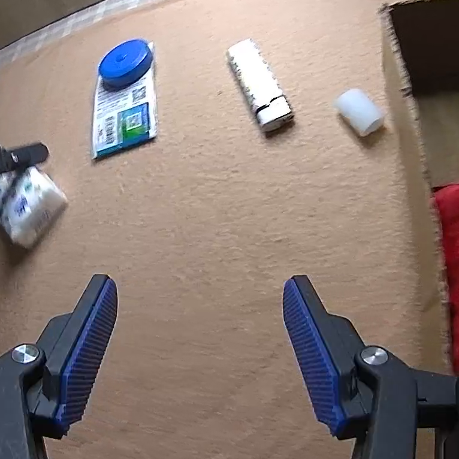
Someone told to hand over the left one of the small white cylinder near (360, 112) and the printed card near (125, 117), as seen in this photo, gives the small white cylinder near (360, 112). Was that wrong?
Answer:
yes
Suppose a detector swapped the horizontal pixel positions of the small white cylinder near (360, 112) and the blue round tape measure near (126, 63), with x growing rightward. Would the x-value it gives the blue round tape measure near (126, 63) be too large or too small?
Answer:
too large
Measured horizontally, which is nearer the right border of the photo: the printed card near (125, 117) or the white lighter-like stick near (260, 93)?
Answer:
the white lighter-like stick
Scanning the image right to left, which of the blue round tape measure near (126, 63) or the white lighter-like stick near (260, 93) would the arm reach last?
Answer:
the blue round tape measure
